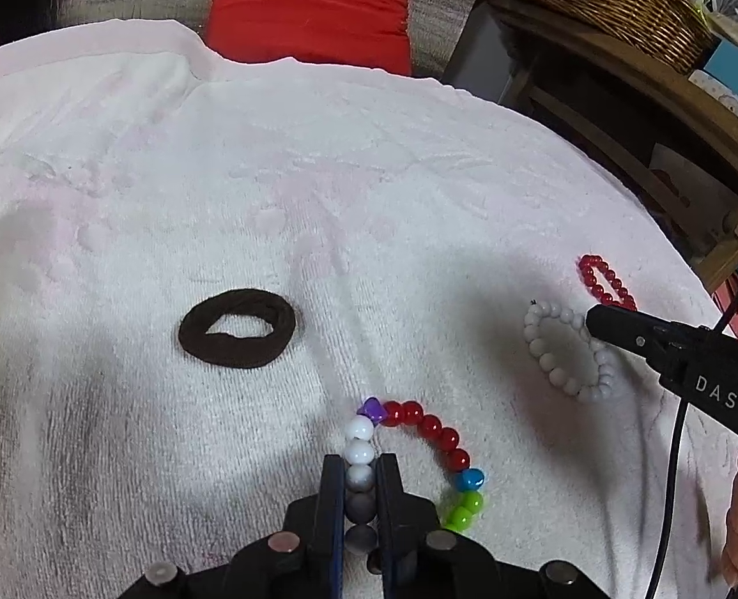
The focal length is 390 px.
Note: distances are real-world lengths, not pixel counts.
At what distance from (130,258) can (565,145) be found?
0.690 metres

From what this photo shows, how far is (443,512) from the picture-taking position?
12.8 cm

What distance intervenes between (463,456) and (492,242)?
0.518ft

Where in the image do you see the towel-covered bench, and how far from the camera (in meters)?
(131, 234), 0.181 meters

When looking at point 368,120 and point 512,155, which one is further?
point 512,155

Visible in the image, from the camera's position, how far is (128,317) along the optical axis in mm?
151

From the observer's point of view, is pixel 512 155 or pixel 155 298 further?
pixel 512 155

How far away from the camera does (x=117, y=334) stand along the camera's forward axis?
0.144 metres

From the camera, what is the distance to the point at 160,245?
18.1 centimetres

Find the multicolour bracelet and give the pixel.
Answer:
(428, 423)

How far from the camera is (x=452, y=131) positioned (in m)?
0.400

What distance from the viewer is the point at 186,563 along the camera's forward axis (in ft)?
0.304

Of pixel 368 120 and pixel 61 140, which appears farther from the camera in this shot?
pixel 368 120

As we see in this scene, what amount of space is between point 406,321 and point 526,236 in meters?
0.148

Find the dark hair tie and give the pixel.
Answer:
(238, 328)

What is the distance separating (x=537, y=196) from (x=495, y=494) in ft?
0.970

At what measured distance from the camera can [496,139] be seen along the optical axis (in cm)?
44.2

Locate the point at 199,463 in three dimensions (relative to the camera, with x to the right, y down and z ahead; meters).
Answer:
(-0.059, 0.056, 0.118)

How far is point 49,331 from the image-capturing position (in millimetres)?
132

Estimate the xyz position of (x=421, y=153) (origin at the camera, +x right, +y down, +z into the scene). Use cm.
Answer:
(4.5, -12.8, 32.4)
